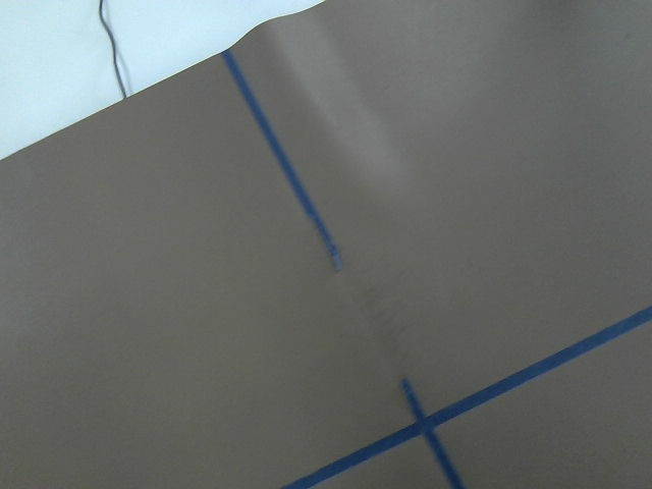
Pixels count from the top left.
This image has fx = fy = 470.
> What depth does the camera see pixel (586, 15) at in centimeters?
45.3
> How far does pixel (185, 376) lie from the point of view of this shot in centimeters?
41.3
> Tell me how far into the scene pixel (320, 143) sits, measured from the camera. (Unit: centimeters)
44.9
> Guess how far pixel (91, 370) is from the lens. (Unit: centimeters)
42.2
